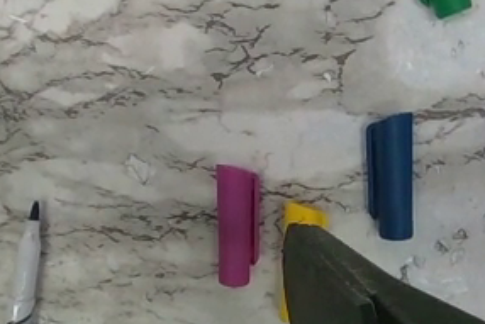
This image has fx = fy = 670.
Q1. Drawing a vertical line through the purple cap seen at [236, 185], how many of the blue cap seen at [390, 177] and the purple cap seen at [236, 185] lie strictly to its left in the picture: one or none?
A1. None.

Q2. If this photo were mirrored horizontally, which would appear on the left, the purple cap seen at [236, 185] or the blue cap seen at [390, 177]?
A2. The blue cap.

